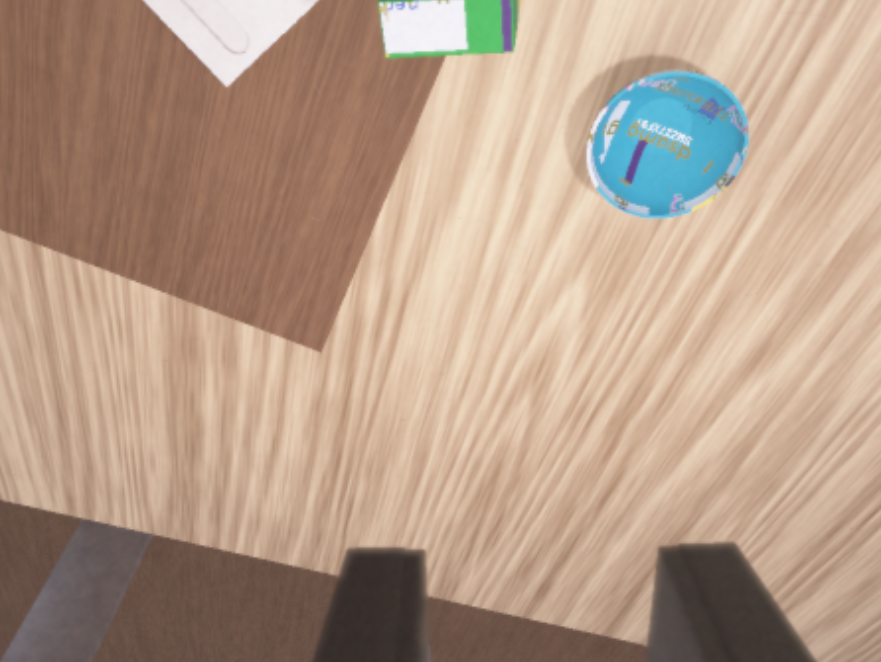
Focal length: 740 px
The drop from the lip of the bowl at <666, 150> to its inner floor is 2.9 centimeters.
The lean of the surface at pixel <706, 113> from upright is 52 deg.
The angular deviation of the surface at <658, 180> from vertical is 48 deg.
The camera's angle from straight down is 40 deg.
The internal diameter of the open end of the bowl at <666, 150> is 8.2 centimeters.
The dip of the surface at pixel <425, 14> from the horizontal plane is 0 deg.
